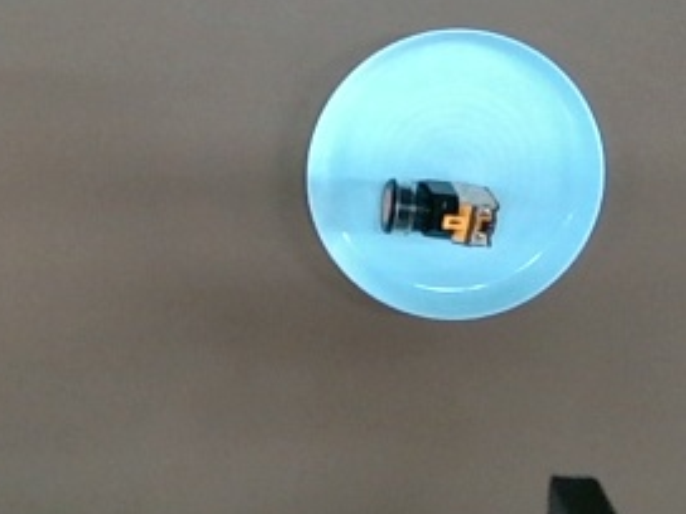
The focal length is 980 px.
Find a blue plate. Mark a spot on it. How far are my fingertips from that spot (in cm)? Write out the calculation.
Where the fingertips would meet: pixel (269, 500), depth ≈ 16.4 cm
Blue plate: pixel (460, 104), depth ≈ 61.8 cm
Ahead = object depth − fingertip depth = 61.8 − 16.4 = 45.4 cm
Right of the fingertips ≈ 9.1 cm
Down from the fingertips ≈ -8.5 cm
Total distance = √(ahead² + right² + down²) = √(45.4² + 9.1² + (-8.5)²) = 47.1 cm
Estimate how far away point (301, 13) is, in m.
0.611
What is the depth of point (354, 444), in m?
0.657
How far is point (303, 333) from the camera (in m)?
0.645
